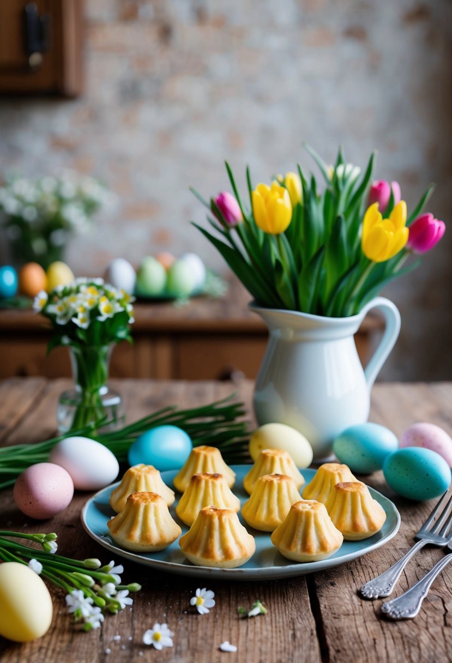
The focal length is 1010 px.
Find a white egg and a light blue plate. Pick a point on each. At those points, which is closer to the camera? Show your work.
White egg: pixel (85, 462), depth ≈ 91.8 cm
Light blue plate: pixel (264, 547), depth ≈ 79.7 cm
Comparison: 79.7 < 91.8
Answer: light blue plate
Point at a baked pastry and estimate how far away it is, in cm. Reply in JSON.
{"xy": [217, 540], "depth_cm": 76.1}
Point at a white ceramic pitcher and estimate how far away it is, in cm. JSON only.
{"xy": [319, 371], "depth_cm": 98.9}
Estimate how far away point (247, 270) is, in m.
0.99
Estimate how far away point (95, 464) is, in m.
0.92
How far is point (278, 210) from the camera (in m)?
0.93
